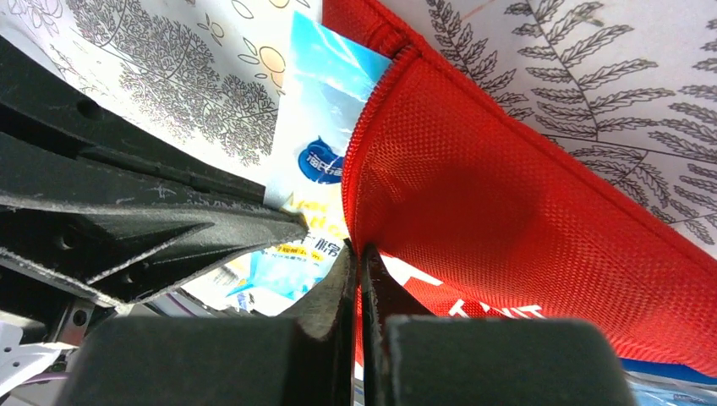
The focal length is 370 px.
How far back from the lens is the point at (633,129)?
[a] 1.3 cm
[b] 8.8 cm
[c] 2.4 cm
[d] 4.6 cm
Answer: b
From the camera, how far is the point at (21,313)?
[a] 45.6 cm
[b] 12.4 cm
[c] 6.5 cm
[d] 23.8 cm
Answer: b
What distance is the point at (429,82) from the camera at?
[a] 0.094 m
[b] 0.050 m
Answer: a
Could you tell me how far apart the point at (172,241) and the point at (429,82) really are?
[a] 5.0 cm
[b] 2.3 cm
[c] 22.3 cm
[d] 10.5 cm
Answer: d
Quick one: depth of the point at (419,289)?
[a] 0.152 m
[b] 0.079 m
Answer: a
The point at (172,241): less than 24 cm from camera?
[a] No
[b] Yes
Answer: b
